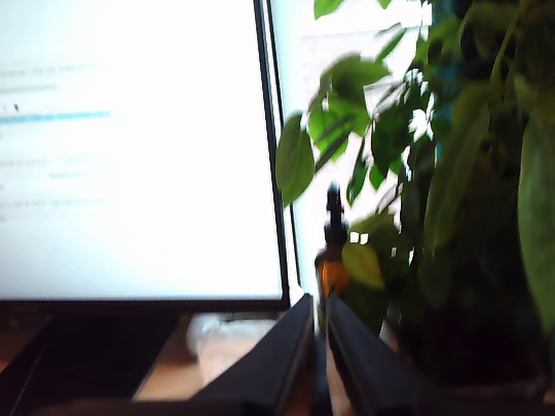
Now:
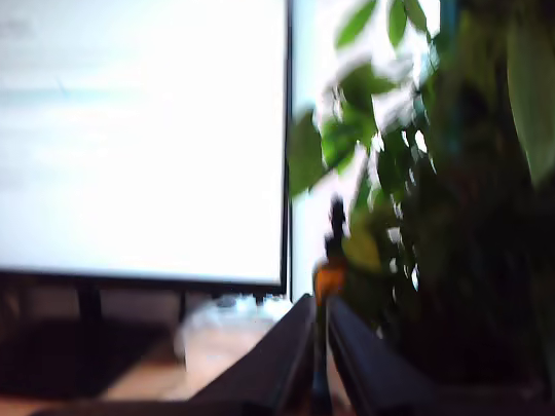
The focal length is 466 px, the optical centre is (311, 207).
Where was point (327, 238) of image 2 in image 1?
[326, 229]
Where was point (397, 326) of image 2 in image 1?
[402, 326]
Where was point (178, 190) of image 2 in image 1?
[167, 215]
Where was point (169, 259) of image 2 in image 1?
[168, 281]
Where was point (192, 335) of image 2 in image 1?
[203, 340]
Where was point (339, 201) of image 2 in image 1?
[336, 191]
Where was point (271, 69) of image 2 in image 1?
[249, 79]
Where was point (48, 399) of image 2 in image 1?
out of view
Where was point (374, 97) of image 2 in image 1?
[366, 87]
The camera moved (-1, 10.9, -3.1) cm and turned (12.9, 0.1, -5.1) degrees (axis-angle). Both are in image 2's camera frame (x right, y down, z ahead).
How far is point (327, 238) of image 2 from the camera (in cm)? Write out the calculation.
In image 1: (326, 229)
Lens distortion: small
Without the rotation = (326, 229) rotated by (-12.9, -0.1, 5.1) degrees = (319, 338)
Parallax in y = 338 − 238 = 100 px
Pixels from centre = 338 − 207 = 131 px
Depth = (focal length × move down − pixels from centre × move ahead) ÷ parallax = (466 × 10.9 − 131 × (-3.1)) ÷ 100 = (5079.4 − (-406.1)) ÷ 100 = 5485.5 ÷ 100 = 54.9 cm
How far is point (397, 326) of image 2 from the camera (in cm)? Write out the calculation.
In image 1: (402, 326)
Lens distortion: small
Without the rotation = (402, 326) rotated by (-12.9, -0.1, 5.1) degrees = (393, 455)
Parallax in y = 455 − 326 = 129 px
Pixels from centre = 455 − 207 = 248 px
Depth = (focal length × move down − pixels from centre × move ahead) ÷ parallax = (466 × 10.9 − 248 × (-3.1)) ÷ 129 = (5079.4 − (-768.8)) ÷ 129 = 5848.2 ÷ 129 = 45.3 cm
